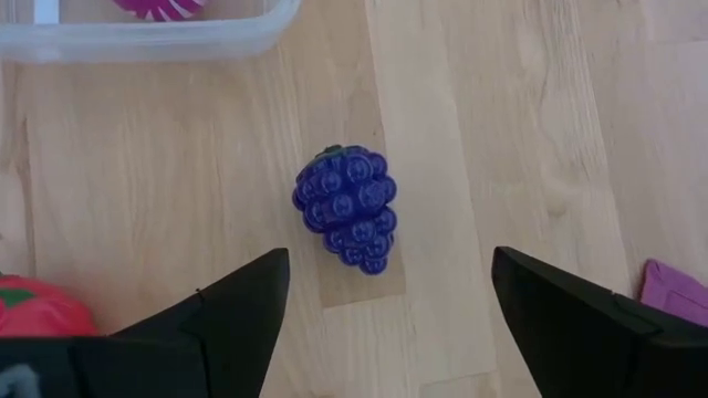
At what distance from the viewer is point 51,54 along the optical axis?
0.612 feet

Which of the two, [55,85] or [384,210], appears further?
[55,85]

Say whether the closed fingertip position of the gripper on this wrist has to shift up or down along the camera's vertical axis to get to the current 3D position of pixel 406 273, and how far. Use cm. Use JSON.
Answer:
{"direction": "down", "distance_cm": 2.2}

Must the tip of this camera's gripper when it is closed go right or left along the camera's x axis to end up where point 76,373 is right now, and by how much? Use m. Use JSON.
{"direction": "left", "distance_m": 0.039}

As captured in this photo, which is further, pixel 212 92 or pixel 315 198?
pixel 212 92

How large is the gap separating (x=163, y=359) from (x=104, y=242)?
6.64 inches

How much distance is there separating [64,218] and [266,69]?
13.1 centimetres

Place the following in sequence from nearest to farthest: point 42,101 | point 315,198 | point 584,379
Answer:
1. point 584,379
2. point 315,198
3. point 42,101

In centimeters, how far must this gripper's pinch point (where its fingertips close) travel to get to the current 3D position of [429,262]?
10.1

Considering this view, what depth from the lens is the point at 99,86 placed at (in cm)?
19.0

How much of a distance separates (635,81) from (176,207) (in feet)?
0.961

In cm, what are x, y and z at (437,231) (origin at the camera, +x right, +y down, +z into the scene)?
(4.7, 1.8, 20.6)

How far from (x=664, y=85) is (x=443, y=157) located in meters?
0.162

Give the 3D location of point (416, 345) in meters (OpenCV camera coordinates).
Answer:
(0.034, 0.080, 0.198)

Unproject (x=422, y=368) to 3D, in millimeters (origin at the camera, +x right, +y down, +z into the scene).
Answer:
(37, 93, 197)

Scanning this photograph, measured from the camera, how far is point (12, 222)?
17.9cm

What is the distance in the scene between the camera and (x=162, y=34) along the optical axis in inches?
5.80

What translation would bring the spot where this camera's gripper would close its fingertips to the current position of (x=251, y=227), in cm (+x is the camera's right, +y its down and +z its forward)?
(-6.6, -0.4, 8.4)

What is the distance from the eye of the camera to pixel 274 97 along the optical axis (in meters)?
0.201

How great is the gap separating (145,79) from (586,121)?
0.263 m

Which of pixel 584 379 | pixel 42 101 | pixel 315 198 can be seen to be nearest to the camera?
pixel 584 379

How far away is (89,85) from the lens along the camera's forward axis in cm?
18.9

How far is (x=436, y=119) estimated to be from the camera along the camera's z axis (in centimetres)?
21.2

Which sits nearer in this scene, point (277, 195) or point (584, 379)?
point (584, 379)

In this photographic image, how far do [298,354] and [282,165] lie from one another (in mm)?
102

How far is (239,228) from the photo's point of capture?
19.2cm

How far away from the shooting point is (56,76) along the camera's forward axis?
0.188m
